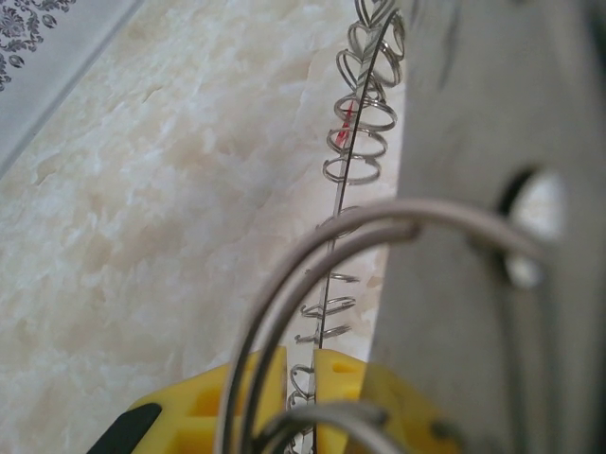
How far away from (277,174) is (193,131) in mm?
107

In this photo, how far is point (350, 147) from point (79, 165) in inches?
11.82

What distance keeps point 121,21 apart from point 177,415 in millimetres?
520

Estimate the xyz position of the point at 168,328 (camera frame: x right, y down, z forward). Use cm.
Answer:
(-10.7, 8.2, 31.0)

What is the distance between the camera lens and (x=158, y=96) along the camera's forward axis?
39.0 centimetres

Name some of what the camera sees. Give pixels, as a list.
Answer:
- keyring (359, 142)

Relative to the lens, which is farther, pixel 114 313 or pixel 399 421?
pixel 114 313

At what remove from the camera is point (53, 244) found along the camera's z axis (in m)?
0.384

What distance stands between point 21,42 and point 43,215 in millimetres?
202

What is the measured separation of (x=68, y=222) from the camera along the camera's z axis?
15.16 inches

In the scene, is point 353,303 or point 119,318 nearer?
point 353,303

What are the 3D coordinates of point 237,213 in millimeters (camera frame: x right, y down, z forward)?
(-51, -14, 318)

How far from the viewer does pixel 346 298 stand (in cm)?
26.6

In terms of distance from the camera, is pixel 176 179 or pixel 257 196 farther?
pixel 176 179

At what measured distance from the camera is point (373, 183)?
283 mm

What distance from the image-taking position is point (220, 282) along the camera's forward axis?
12.01 inches

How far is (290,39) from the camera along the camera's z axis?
1.149 feet

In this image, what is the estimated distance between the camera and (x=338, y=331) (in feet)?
0.860
